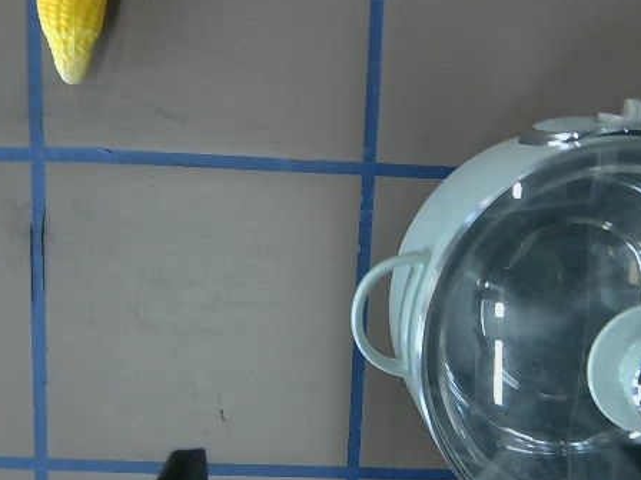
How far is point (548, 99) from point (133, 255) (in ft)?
1.08

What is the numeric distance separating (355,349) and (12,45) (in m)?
0.33

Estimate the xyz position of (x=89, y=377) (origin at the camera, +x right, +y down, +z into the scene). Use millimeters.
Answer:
(-175, 105, 515)

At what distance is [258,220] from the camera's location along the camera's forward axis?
0.49 m

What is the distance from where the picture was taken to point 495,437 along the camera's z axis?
16.76 inches

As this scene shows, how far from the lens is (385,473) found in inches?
20.70

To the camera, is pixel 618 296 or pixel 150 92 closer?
pixel 618 296

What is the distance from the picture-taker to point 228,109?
0.48 m

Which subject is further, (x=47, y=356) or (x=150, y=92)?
(x=47, y=356)

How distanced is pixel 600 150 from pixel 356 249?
0.648 ft

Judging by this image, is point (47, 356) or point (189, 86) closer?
point (189, 86)

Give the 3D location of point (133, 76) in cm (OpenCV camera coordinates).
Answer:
(-13.4, -11.8, 47.9)

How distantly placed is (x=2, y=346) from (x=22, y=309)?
0.109 ft

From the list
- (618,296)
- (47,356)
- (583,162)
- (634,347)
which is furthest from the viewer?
(47,356)

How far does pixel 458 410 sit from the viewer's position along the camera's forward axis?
1.293 ft

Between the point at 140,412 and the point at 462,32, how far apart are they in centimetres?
37.4

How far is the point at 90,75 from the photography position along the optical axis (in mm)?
479

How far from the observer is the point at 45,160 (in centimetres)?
48.9

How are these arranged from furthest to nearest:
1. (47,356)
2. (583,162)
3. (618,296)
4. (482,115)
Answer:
(47,356) → (482,115) → (618,296) → (583,162)

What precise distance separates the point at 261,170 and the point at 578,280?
0.788 ft

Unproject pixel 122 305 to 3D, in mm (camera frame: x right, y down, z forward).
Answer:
(-148, 49, 506)

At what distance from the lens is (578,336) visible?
45.4cm

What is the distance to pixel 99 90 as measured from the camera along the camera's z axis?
481 millimetres
